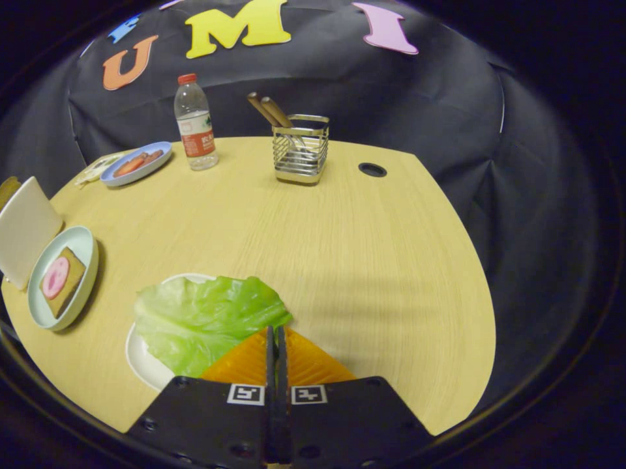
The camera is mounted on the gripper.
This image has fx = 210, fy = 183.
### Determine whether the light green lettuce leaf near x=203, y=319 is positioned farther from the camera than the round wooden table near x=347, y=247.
Nope

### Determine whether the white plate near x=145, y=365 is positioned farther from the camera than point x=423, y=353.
Nope

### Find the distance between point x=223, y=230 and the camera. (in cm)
24.5

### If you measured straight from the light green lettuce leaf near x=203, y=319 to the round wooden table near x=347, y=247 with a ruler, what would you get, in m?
0.171

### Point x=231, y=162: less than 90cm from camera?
Yep

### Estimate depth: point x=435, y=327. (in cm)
16.8

